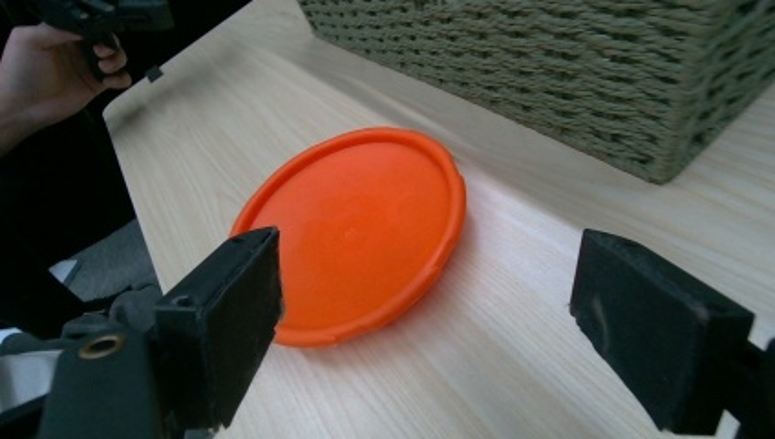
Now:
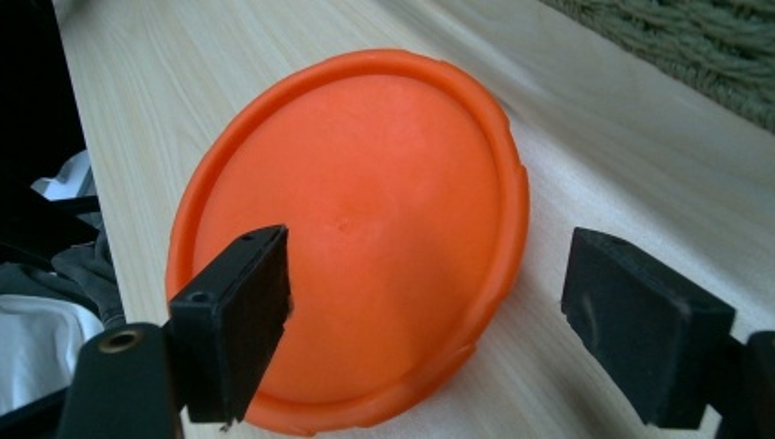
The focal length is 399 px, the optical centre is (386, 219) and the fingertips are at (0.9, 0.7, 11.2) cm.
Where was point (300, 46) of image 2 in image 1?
[313, 134]
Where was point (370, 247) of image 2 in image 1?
[364, 247]
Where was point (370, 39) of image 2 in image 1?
[362, 126]
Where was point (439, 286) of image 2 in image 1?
[411, 255]
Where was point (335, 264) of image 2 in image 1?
[339, 261]
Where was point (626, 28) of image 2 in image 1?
[514, 109]
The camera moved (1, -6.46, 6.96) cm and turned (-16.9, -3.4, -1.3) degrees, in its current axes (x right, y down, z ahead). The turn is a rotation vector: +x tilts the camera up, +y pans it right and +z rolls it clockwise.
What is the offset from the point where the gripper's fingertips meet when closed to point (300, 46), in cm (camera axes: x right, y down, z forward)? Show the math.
Same point in image 1: (313, 134)
Lens distortion: small
Corrected for the turn = (313, 134) rotated by (16.9, 3.4, 1.3) degrees = (334, -2)
Shift in y = -2 - 46 = -48 px
Pixels from centre = -2 - 219 = -221 px
Depth = (focal length * move down - pixels from centre * move ahead) / shift = (399 * (-6.46) - (-221) * 6.96) / (-48) = (-2577.54 - (-1538.16)) / (-48) = -1039.38 / (-48) = 21.7 cm
Right of the camera = (x - centre x) * depth / focal length = (300 - 386) * 21.7 / 399 = -4.7 cm
Down from the camera = (y - centre y) * depth / focal length = (46 - 219) * 21.7 / 399 = -9.4 cm
From the fingertips = (right, down, depth) - fingertips = (-4.7, -9.4, 21.7) - (0.9, 0.7, 11.2) = (-5.6, -10.1, 10.5) cm
Between the fingers? no
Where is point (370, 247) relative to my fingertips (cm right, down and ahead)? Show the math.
Same point in image 1: (364, 247)
Lens distortion: small
Corrected for the turn = (364, 247) rotated by (16.9, 3.4, 1.3) degrees = (388, 127)
Shift in y = 127 - 247 = -120 px
Pixels from centre = 127 - 219 = -92 px
Depth = (focal length * move down - pixels from centre * move ahead) / shift = (399 * (-6.46) - (-92) * 6.96) / (-120) = (-2577.54 - (-640.32)) / (-120) = -1937.22 / (-120) = 16.1 cm
Right of the camera = (x - centre x) * depth / focal length = (370 - 386) * 16.1 / 399 = -0.6 cm
Down from the camera = (y - centre y) * depth / focal length = (247 - 219) * 16.1 / 399 = 1.1 cm
From the fingertips = (right, down, depth) - fingertips = (-0.6, 1.1, 16.1) - (0.9, 0.7, 11.2) = (-1.5, 0.4, 4.9) cm
Between the fingers? no
